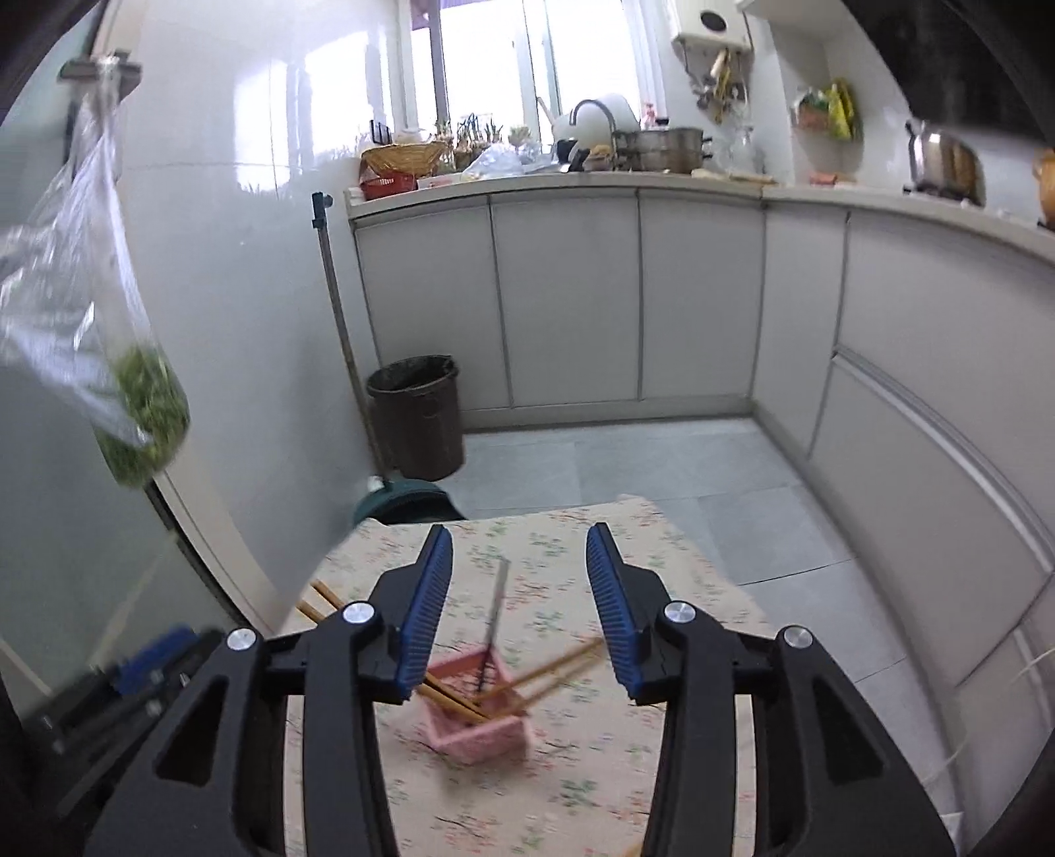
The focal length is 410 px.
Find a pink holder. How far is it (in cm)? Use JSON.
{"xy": [467, 742], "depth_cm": 24.4}
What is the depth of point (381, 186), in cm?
101.9
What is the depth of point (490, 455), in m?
1.220
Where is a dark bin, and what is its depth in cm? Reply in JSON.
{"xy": [415, 391], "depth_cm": 96.8}
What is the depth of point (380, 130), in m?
1.085
